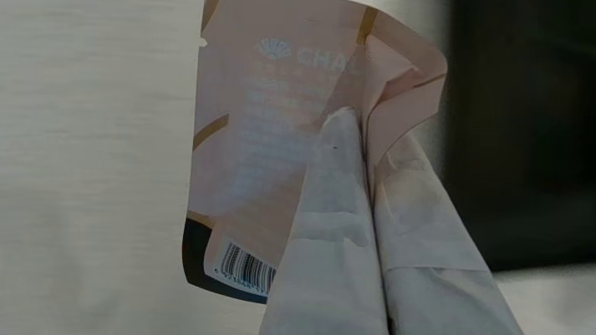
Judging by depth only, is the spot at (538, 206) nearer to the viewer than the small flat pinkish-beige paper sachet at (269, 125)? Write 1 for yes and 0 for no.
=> 0
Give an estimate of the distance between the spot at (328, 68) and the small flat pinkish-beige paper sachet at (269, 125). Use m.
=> 0.020 m
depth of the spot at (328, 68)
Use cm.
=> 12.8 cm
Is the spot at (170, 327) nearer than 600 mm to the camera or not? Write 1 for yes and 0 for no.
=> 1
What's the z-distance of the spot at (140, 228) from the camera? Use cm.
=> 32.7 cm
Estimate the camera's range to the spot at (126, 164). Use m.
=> 0.321 m
